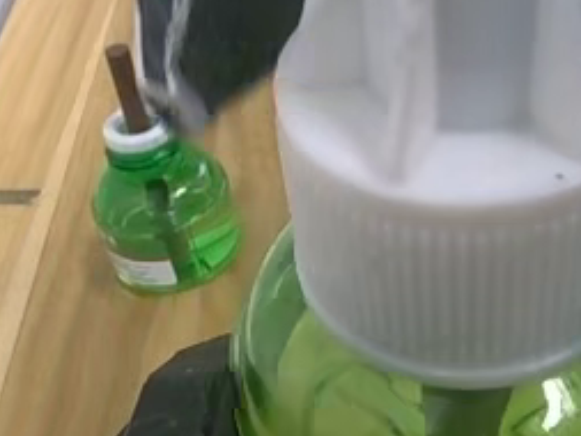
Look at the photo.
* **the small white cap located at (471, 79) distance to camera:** 5.8 centimetres
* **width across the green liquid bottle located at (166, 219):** 4.2 centimetres
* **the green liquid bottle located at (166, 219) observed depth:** 28.0 centimetres
